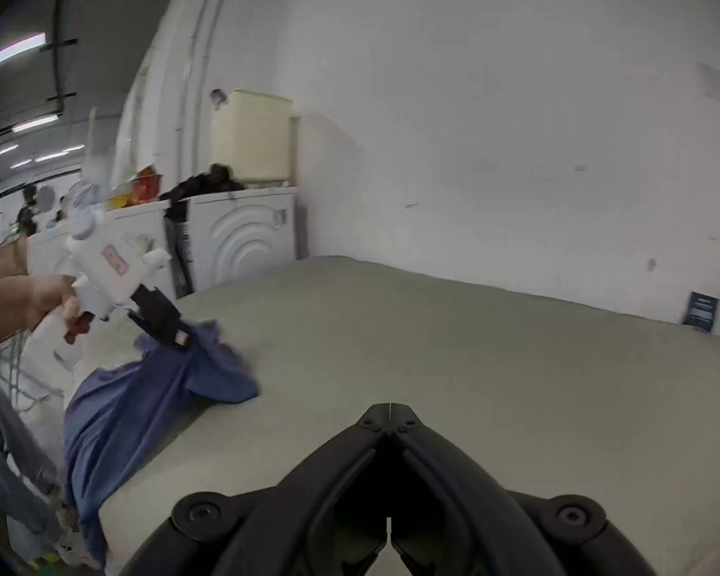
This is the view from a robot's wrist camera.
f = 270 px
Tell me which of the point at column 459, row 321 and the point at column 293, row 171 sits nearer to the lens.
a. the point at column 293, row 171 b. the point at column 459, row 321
b

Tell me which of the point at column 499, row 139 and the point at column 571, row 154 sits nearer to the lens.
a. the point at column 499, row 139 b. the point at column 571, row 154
b

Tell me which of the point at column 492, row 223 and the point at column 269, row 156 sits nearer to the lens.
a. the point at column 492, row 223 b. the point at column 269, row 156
a

